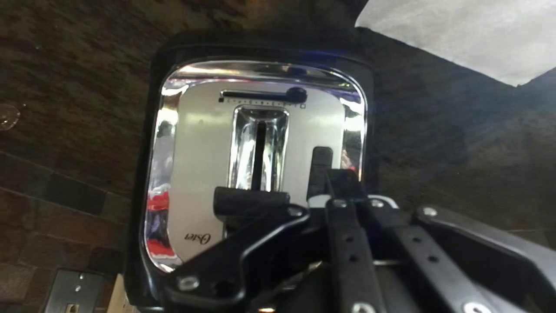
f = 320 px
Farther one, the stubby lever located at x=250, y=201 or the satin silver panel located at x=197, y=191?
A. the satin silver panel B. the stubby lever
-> A. the satin silver panel
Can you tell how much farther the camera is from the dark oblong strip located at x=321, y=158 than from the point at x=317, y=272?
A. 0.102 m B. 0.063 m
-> A. 0.102 m
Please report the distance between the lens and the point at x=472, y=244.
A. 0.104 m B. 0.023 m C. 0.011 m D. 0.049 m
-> A. 0.104 m
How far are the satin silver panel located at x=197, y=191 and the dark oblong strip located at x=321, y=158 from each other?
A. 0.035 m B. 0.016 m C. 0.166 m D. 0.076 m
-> D. 0.076 m
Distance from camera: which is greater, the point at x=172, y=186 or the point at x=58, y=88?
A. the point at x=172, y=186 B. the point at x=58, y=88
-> B. the point at x=58, y=88
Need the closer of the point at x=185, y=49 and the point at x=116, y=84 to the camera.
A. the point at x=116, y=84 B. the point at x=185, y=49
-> B. the point at x=185, y=49
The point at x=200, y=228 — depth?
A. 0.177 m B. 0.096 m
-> A. 0.177 m
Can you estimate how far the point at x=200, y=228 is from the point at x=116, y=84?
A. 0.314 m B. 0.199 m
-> B. 0.199 m
